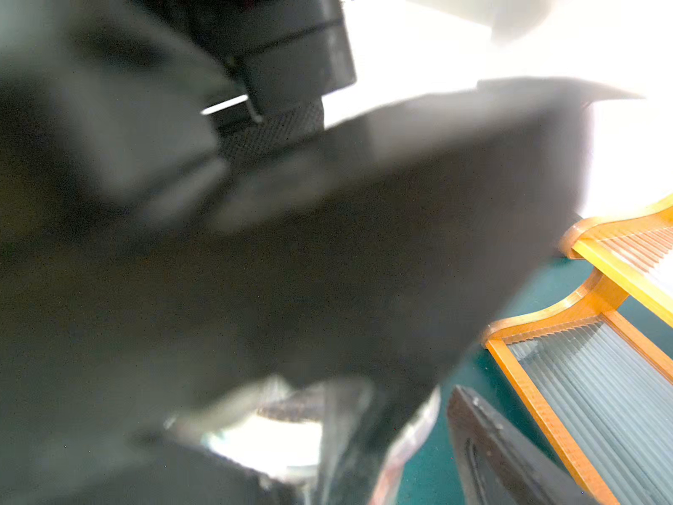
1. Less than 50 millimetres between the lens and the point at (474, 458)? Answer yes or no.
no
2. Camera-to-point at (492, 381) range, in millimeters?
351
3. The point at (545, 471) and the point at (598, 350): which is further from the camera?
point at (598, 350)
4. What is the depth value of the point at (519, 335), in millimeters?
378
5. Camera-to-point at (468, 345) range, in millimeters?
32
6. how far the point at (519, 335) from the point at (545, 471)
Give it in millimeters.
371
